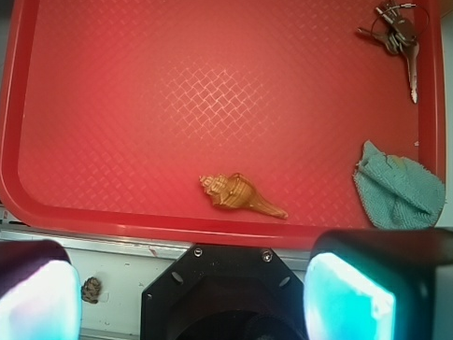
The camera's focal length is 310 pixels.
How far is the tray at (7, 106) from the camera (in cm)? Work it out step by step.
True size ≈ 41.8 cm
Edges: (3, 68), (441, 98)
Size in pixels = √((441 − 3)² + (98 − 68)²) = 439 px
Depth = focal length × true size ÷ size in pixels = 310 × 41.8 ÷ 439 = 29.5 cm
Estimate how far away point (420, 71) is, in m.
0.277
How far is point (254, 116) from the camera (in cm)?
29.0
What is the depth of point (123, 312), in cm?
28.8
